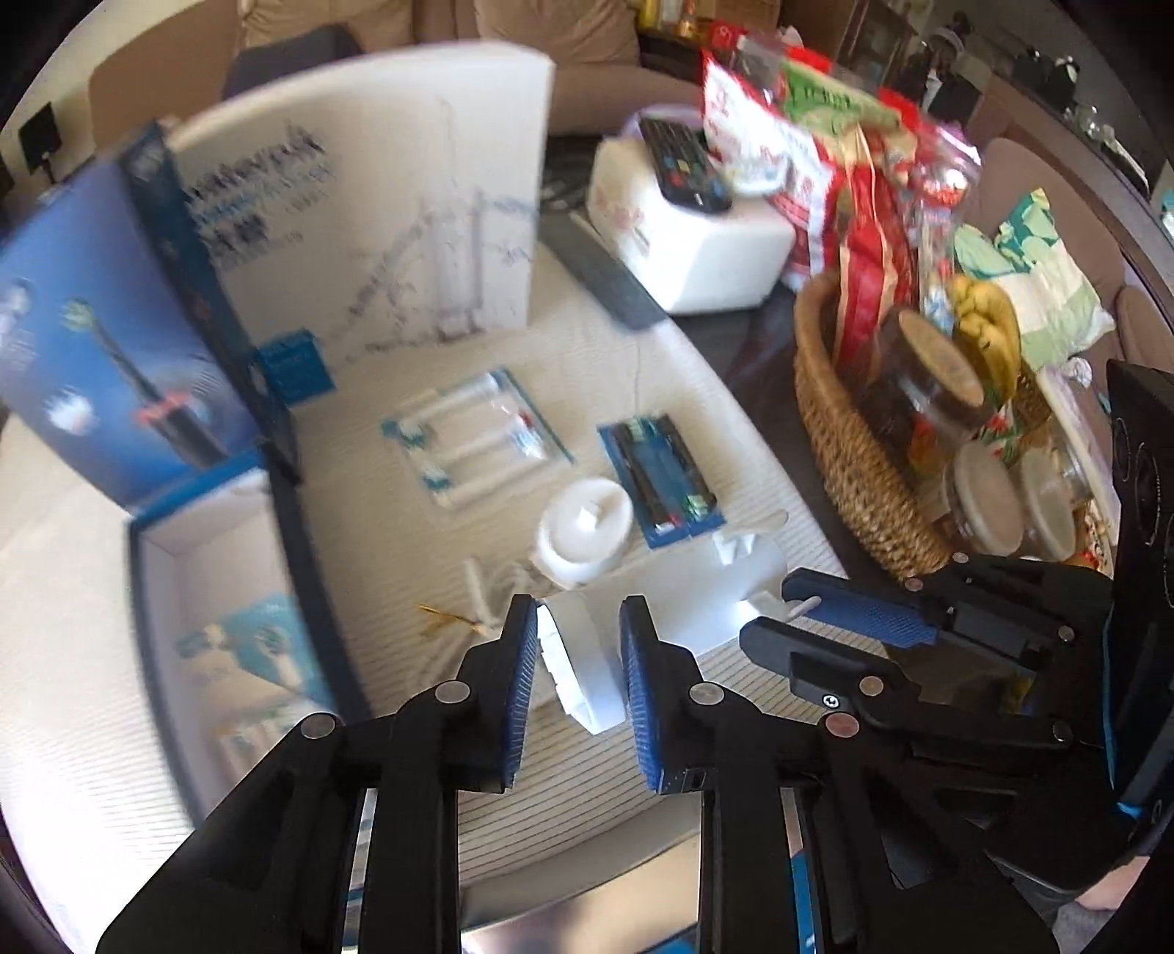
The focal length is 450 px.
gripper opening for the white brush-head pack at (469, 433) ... 8.7 cm
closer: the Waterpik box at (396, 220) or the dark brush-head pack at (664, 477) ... the Waterpik box
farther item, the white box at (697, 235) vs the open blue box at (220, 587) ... the white box
